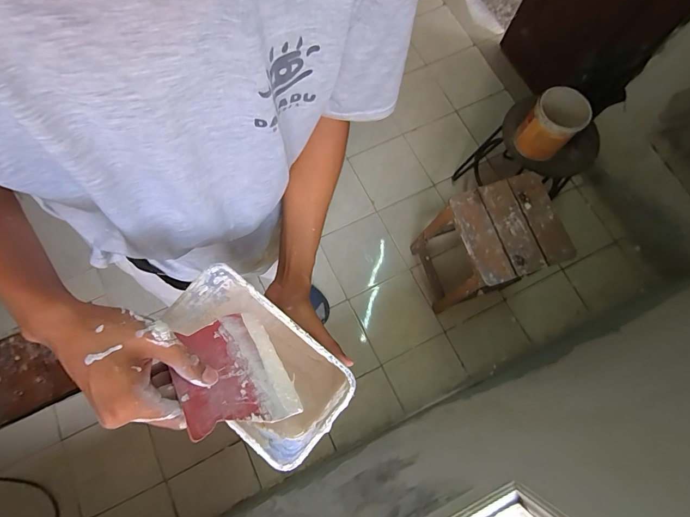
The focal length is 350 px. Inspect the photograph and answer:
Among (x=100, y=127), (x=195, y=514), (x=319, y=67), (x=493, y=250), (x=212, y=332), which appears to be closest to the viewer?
(x=100, y=127)

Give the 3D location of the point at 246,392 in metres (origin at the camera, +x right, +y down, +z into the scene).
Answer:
(-0.093, 0.127, 0.336)

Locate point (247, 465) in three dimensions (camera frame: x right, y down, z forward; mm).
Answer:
(-392, 831, 1416)

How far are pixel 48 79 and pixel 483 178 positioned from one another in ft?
5.902

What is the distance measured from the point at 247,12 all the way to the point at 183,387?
0.944 feet

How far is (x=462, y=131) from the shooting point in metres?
1.738

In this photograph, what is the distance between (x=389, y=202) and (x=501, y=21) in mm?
1315

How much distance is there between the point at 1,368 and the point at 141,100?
189.4 cm

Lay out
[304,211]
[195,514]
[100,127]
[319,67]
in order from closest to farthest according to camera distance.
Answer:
[100,127], [319,67], [304,211], [195,514]

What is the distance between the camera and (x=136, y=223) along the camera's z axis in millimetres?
341

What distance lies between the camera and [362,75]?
339 mm

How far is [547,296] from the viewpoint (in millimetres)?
1617

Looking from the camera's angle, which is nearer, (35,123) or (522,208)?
(35,123)

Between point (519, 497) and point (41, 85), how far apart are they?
2.795 ft

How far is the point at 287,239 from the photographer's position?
0.477m

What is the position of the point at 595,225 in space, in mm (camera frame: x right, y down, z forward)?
(1196, -157, 1697)

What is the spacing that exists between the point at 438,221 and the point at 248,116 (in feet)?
3.411

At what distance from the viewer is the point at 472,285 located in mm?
1124

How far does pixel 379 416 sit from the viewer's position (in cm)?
138.9

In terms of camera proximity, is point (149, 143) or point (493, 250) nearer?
point (149, 143)

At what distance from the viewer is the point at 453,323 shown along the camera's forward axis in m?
1.553

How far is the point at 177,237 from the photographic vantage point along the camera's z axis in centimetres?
37.9

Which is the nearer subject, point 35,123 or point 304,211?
point 35,123
